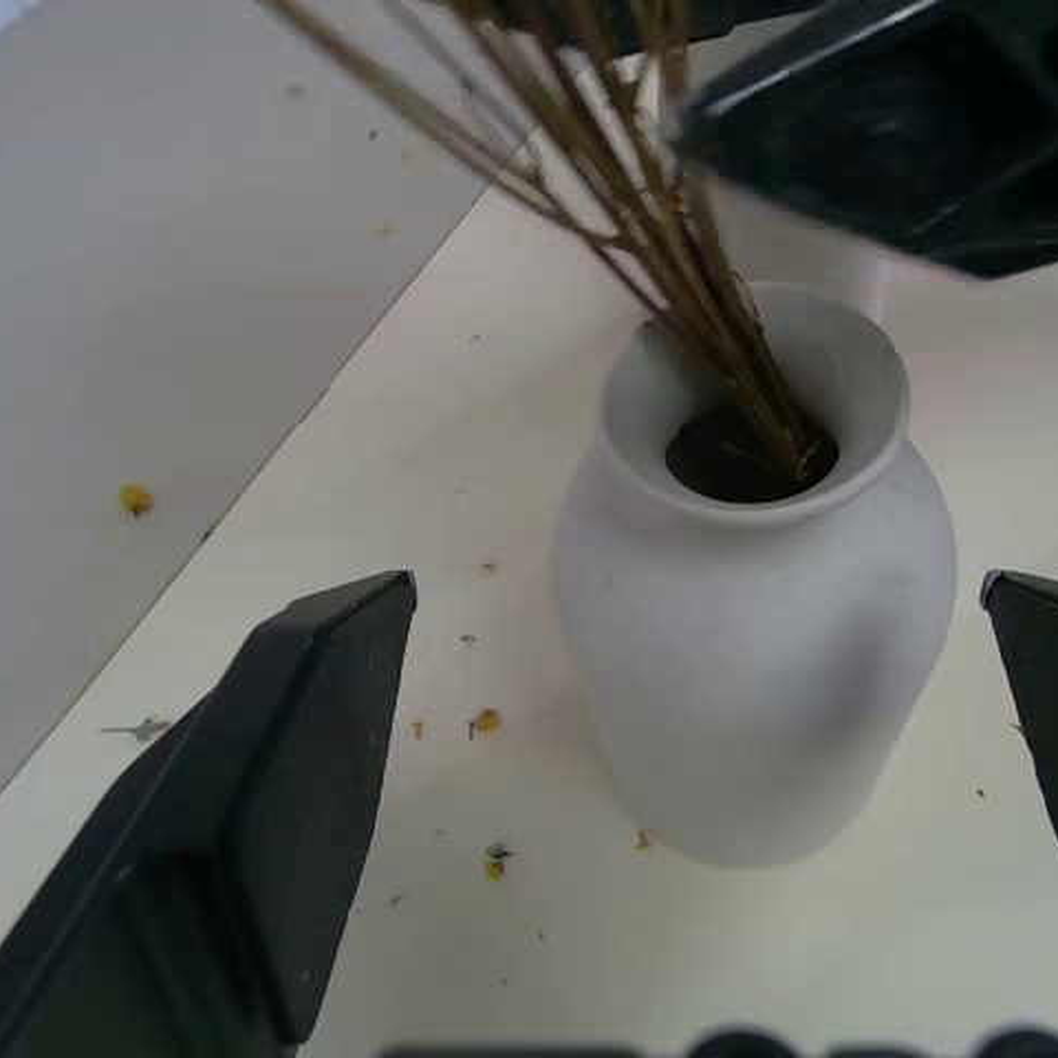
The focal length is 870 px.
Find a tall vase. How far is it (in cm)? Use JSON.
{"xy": [757, 644], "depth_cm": 12.7}
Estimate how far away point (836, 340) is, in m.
0.127
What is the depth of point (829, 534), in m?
0.121
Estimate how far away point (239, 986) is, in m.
0.065
